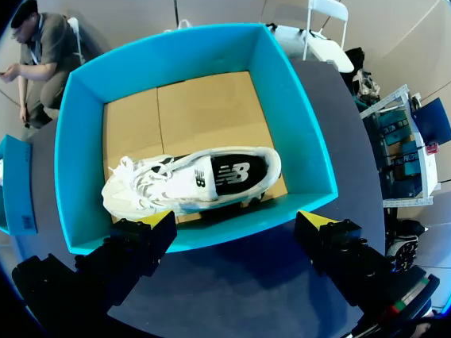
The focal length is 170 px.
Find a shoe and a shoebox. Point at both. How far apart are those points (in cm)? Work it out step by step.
Shoe: pixel (211, 178), depth ≈ 18.7 cm
Shoebox: pixel (257, 104), depth ≈ 34.0 cm
Offset across the image ≈ 15.0 cm
Depth offset = 34.0 − 18.7 = 15.3 cm
Straight-line distance = √(offset across the image² + depth offset²) = √(15.0² + 15.3²) = 21.4 cm
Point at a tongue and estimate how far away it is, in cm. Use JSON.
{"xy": [191, 182], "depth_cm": 19.0}
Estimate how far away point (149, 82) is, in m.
0.29
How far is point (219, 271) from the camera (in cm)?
25.6
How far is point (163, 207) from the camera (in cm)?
18.6
